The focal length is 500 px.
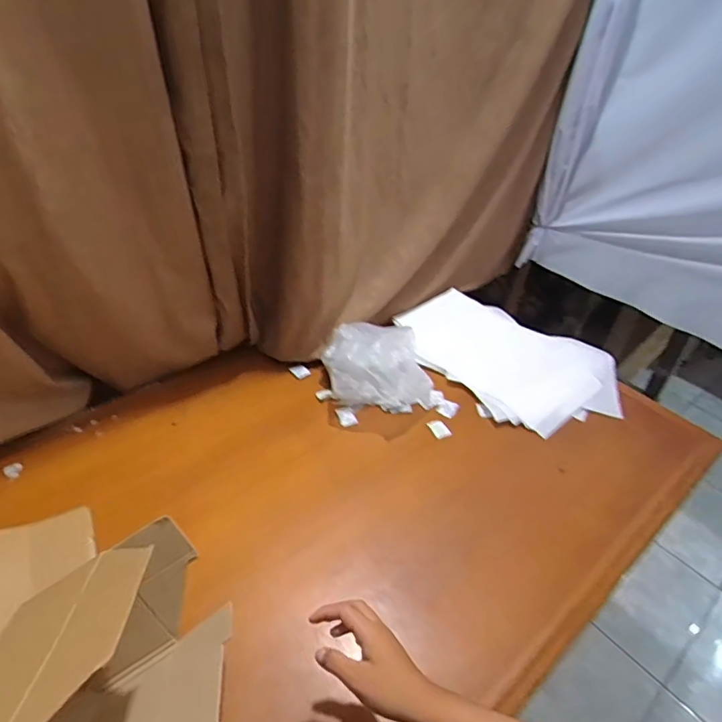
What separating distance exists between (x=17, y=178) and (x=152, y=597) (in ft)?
1.674

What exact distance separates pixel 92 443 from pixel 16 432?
0.364 feet

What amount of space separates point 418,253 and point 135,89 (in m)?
0.611

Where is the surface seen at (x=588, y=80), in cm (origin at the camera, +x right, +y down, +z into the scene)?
(46.0, -56.7, 101.7)

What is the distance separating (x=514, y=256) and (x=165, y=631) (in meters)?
1.153

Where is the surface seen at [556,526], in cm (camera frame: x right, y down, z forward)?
(30.3, 25.7, 78.0)

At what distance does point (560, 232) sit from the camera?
131.1cm

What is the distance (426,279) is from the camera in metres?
1.194

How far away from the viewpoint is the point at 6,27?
531mm

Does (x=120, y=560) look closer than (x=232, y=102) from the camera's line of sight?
Yes

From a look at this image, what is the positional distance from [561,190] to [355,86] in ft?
2.212

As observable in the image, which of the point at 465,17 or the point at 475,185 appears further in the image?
the point at 475,185

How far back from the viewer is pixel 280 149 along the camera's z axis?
0.779m

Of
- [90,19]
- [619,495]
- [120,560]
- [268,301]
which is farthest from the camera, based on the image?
[268,301]

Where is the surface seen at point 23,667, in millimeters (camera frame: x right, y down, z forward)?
(-280, 255, 418)

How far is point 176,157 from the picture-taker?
708mm

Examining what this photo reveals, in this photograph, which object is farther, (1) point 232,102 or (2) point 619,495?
(2) point 619,495

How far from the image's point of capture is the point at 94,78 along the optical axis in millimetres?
602

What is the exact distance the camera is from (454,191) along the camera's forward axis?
42.35 inches

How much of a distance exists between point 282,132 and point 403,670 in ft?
2.341

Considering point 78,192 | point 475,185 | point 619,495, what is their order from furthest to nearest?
point 475,185 → point 619,495 → point 78,192

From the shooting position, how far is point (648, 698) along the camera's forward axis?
1.207 meters

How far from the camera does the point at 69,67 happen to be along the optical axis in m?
0.585
